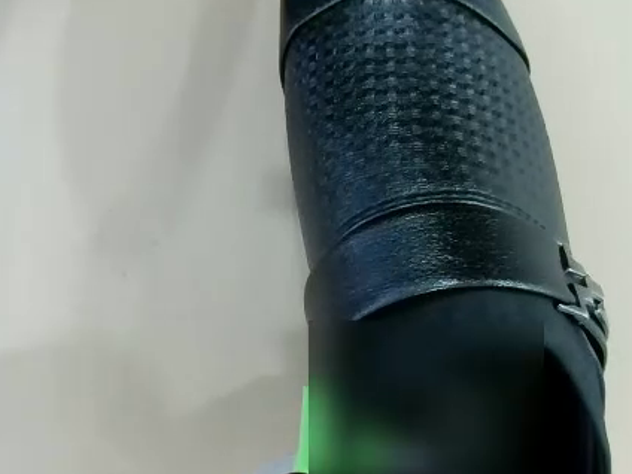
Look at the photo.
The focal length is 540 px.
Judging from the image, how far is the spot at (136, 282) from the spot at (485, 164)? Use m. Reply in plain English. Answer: Straight-line distance, the spot at (136, 282) to the spot at (485, 164): 0.137 metres.
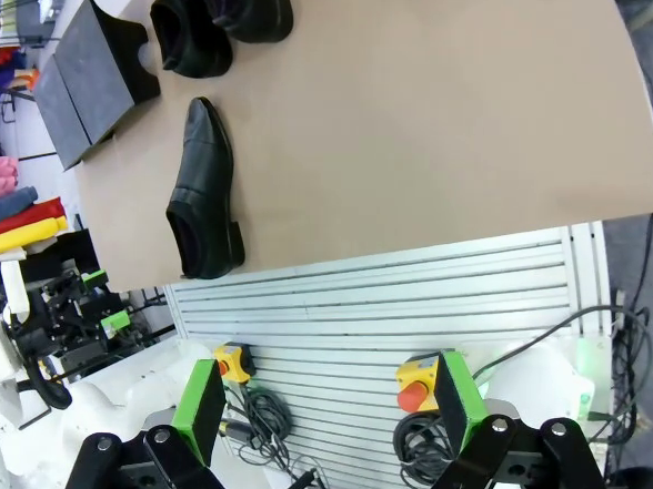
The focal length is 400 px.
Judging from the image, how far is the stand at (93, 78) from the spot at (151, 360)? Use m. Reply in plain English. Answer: Straight-line distance, the stand at (93, 78) to the spot at (151, 360): 0.828 metres.
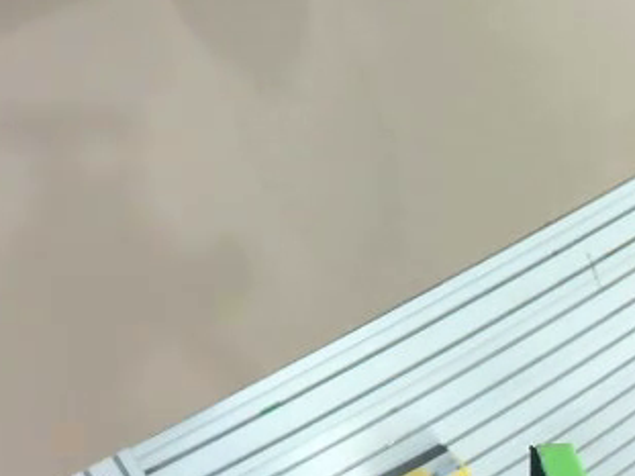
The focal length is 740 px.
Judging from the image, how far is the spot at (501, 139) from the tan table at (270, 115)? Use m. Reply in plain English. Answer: Straight-line distance, the spot at (501, 139) to the tan table at (270, 115): 0.166 metres.
